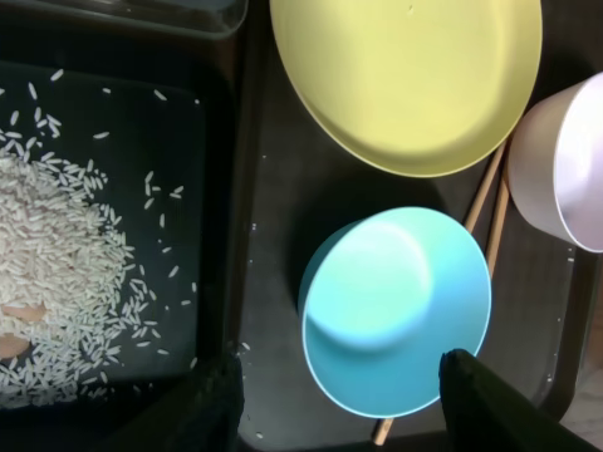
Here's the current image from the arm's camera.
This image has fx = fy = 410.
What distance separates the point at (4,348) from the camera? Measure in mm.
208 mm
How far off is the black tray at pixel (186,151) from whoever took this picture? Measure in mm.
223 mm
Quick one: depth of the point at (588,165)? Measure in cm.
29.8 cm
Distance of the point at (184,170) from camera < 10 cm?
No
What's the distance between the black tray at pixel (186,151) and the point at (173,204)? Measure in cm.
2.9 cm
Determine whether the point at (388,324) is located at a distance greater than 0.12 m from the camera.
Yes
